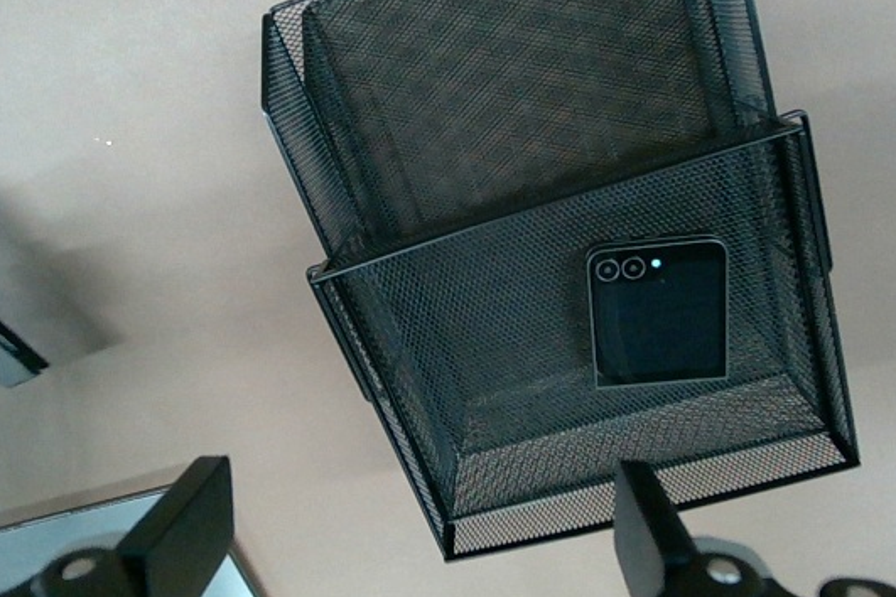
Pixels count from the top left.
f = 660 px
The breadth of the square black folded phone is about seventy millimetres.
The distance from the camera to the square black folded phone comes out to three hundred forty-one millimetres.
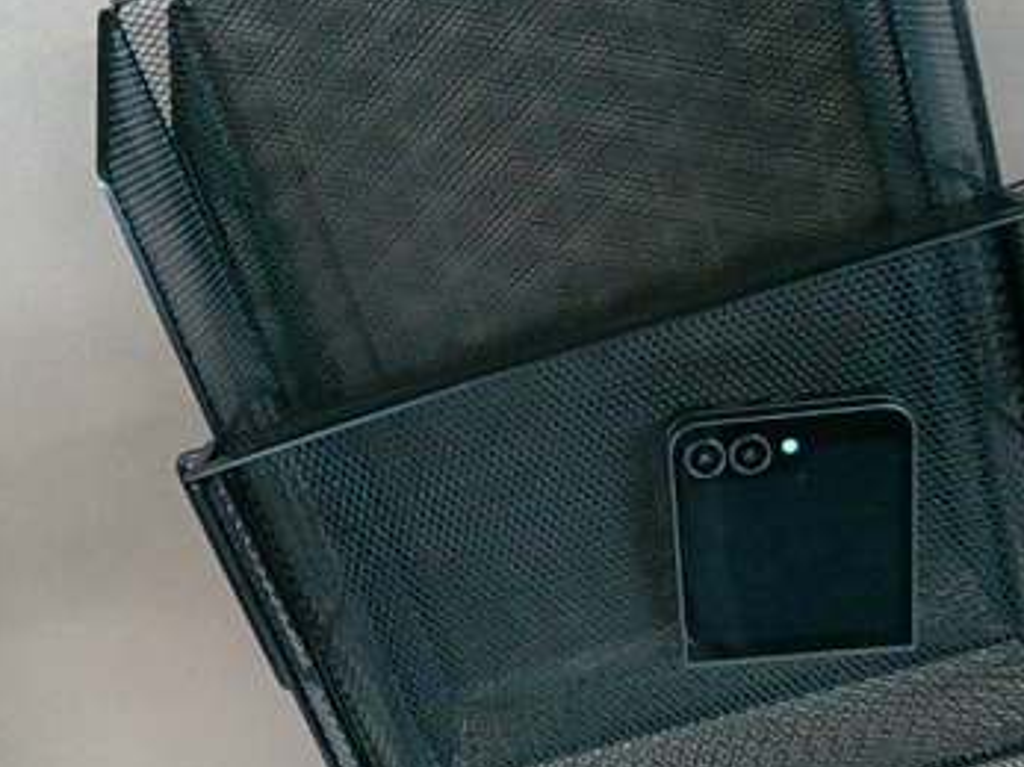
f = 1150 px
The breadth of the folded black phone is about seventy millimetres.
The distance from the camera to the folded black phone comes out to three hundred forty millimetres.
